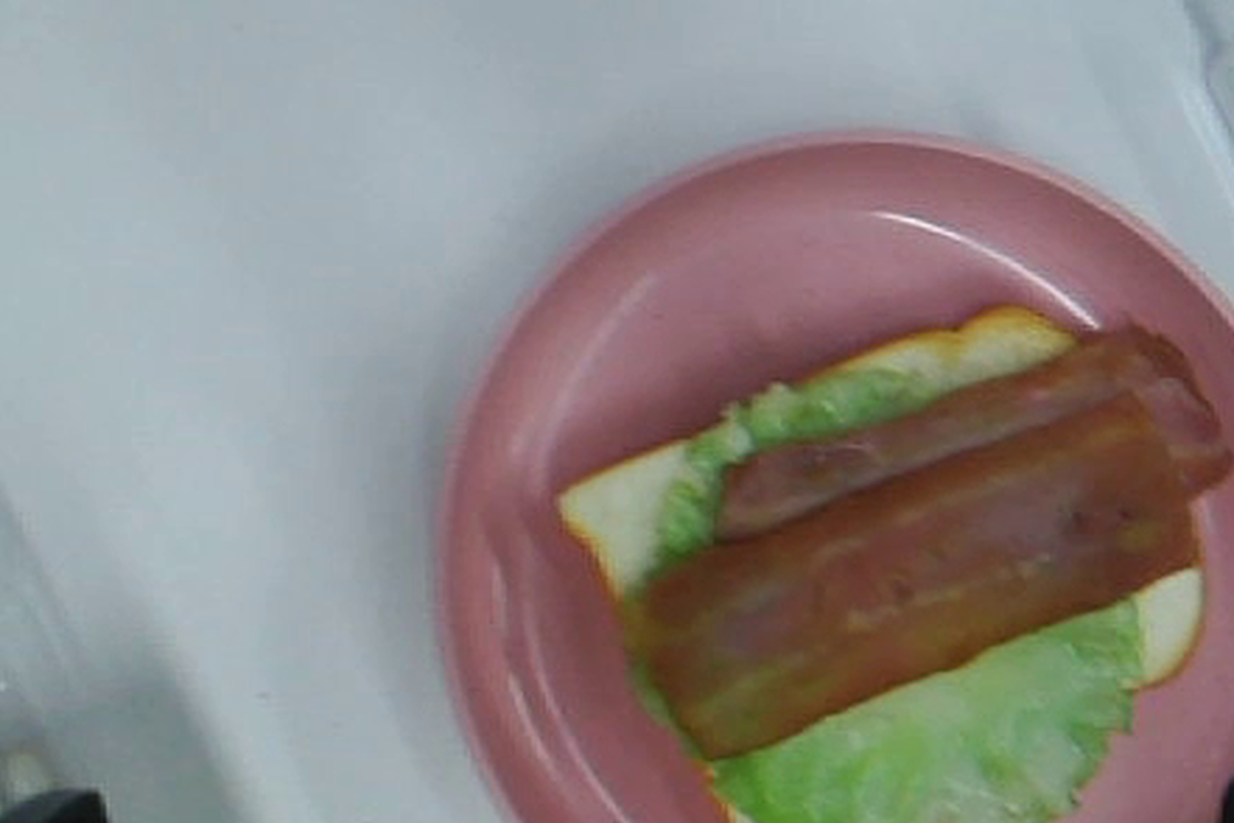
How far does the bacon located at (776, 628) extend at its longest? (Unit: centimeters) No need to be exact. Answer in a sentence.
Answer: My estimate is 13 cm.
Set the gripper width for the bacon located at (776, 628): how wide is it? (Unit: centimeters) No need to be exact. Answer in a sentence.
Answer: It's about 4 cm across.
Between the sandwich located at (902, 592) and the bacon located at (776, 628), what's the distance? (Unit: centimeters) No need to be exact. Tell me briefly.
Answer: Best guess: 3 cm.
